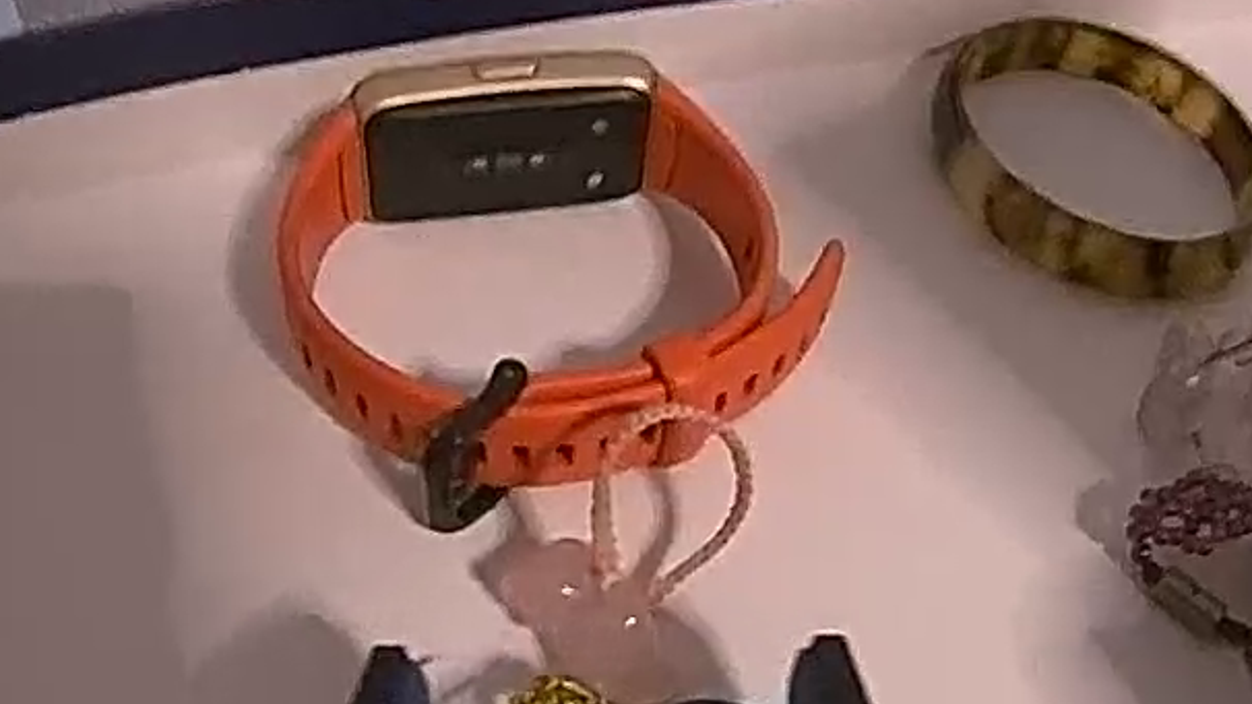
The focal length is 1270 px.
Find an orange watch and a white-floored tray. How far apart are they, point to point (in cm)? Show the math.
Orange watch: pixel (474, 137), depth ≈ 17.4 cm
White-floored tray: pixel (73, 574), depth ≈ 14.3 cm
Offset across the image ≈ 7.4 cm
Depth offset = 17.4 - 14.3 = 3.1 cm
Distance = √(offset across the image² + depth offset²) = √(7.4² + 3.1²) = 8.0 cm
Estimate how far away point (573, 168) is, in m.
0.18
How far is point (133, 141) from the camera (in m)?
0.18
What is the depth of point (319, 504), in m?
0.15
